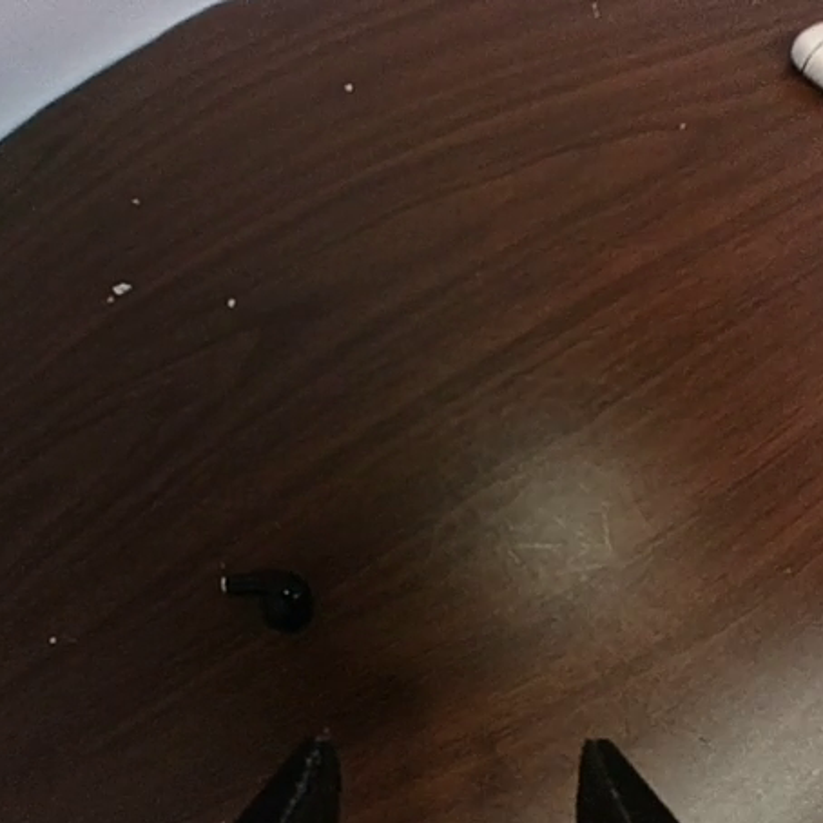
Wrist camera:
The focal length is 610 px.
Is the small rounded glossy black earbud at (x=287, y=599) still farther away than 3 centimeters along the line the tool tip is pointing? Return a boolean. True
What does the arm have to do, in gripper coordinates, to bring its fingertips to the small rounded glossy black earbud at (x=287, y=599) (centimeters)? It's 5.2 centimeters left, 2.7 centimeters down and 8.0 centimeters forward.
